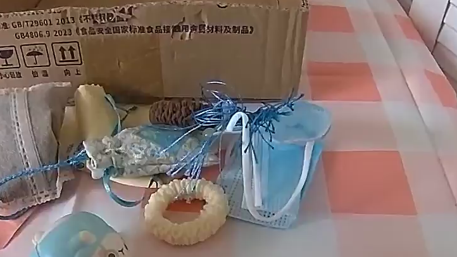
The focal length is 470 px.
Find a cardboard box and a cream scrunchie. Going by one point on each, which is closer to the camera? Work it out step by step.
Cardboard box: pixel (147, 10), depth ≈ 28.6 cm
Cream scrunchie: pixel (189, 233), depth ≈ 25.1 cm
Comparison: 25.1 < 28.6
Closer to the camera: cream scrunchie
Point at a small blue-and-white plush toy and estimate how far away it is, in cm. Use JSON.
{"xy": [80, 242], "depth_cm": 19.8}
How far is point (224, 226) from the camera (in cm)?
26.7
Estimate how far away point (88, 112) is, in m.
0.30
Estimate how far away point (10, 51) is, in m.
0.30
